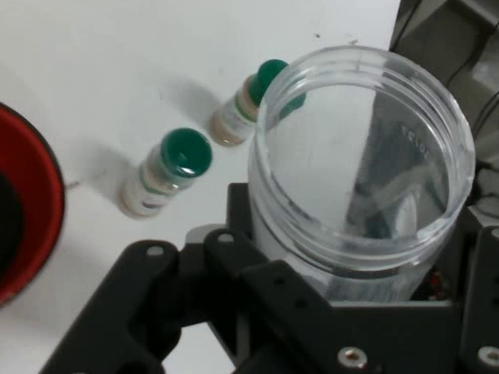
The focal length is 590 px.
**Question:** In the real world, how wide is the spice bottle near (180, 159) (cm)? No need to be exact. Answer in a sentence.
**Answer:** A gripper closing on the spice bottle near (180, 159) needs an opening of about 3 cm.

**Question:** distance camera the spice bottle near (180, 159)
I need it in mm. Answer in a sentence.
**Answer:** The spice bottle near (180, 159) has a depth from the camera of 389 mm.

